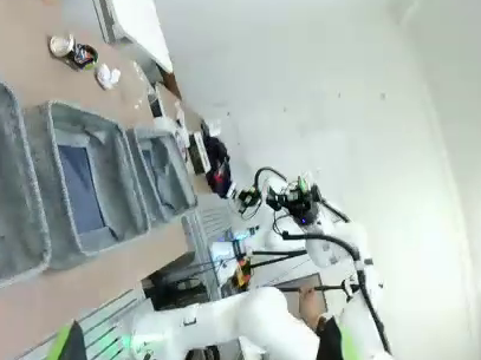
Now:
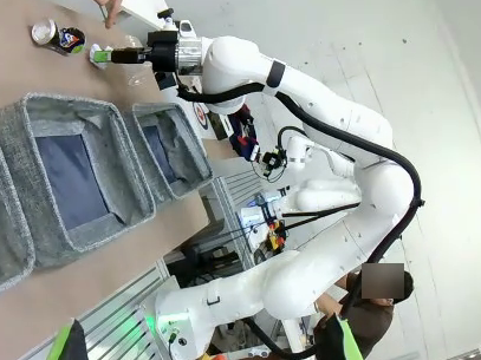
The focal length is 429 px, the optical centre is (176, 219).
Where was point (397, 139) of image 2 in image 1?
[367, 190]
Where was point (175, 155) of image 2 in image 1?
[164, 181]
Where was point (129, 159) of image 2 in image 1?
[129, 177]
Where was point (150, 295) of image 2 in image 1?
[127, 314]
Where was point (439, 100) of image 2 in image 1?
[411, 155]
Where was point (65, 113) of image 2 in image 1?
[75, 125]
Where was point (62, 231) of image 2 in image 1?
[73, 234]
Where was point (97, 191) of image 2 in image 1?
[96, 204]
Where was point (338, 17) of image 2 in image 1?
[321, 66]
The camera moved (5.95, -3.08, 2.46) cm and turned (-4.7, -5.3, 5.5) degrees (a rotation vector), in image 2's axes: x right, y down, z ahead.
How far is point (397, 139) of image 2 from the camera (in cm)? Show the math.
Same point in image 1: (367, 190)
Lens distortion: too large to triangulate
Estimated depth ≈ 316.3 cm
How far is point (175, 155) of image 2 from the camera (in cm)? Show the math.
Same point in image 1: (164, 181)
Lens distortion: small
Corrected for the turn = (164, 181) rotated by (4.7, 5.3, -5.5) degrees = (198, 145)
Disparity in x = 198 - 175 = 23 px
Pixels from centre = 198 - 176 = 22 px
Depth = (focal length × move right - pixels from centre × move ahead) / disparity = (429 × 5.95 - 22 × 2.46) / 23 = (2552.55 - 54.12) / 23 = 2498.43 / 23 = 108.6 cm
